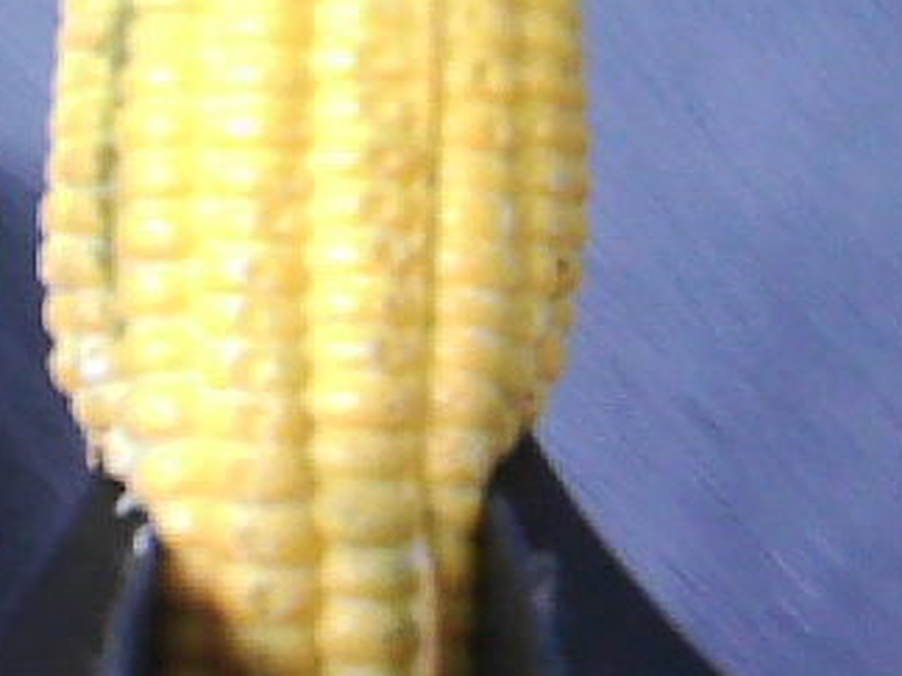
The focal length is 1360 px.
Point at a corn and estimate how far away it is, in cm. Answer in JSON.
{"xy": [315, 198], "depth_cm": 9.1}
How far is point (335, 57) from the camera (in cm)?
9.2
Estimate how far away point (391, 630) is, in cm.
8.4
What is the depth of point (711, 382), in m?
0.361
